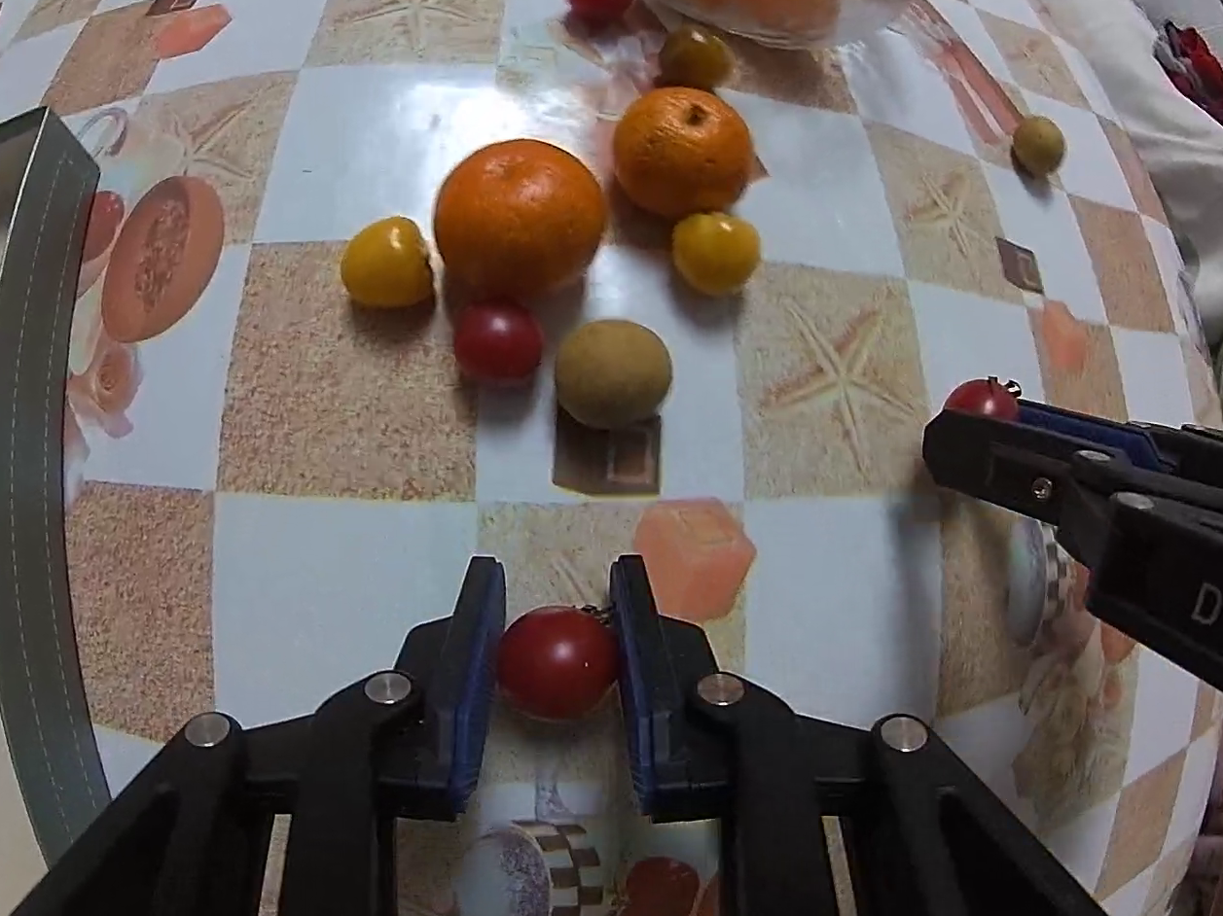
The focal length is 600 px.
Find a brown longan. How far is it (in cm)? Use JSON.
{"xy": [615, 374], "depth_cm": 12.2}
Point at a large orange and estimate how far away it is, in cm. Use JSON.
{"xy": [520, 216], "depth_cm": 11.7}
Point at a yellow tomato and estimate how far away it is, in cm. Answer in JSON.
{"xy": [386, 263], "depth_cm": 12.6}
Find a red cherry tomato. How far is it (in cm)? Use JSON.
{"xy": [557, 663], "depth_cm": 10.1}
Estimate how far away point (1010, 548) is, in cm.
14.5
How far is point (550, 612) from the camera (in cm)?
10.9
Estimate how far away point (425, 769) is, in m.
0.065
